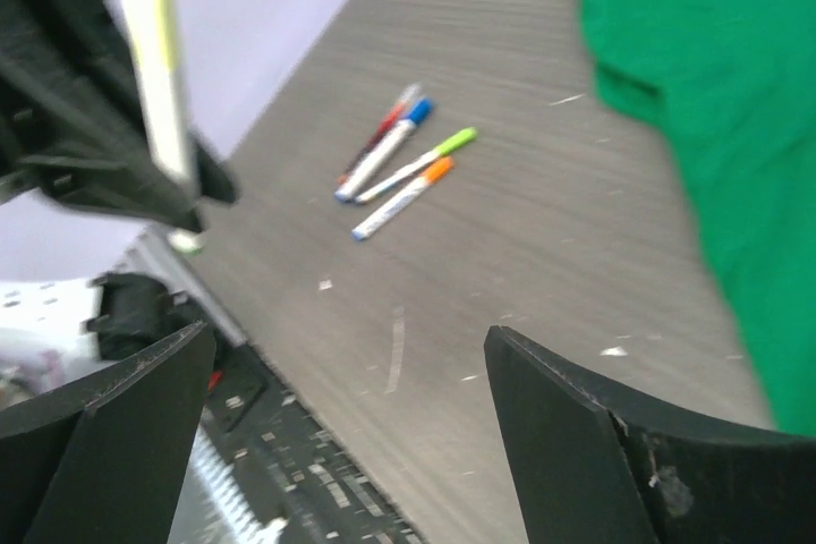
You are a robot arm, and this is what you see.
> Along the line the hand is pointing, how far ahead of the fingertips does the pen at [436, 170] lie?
305 mm
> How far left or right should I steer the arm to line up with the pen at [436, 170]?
83 mm right
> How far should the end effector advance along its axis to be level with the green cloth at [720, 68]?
246 mm
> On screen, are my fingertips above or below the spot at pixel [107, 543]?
above
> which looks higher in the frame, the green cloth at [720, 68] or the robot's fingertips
the green cloth at [720, 68]
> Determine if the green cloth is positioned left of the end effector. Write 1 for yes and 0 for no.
0
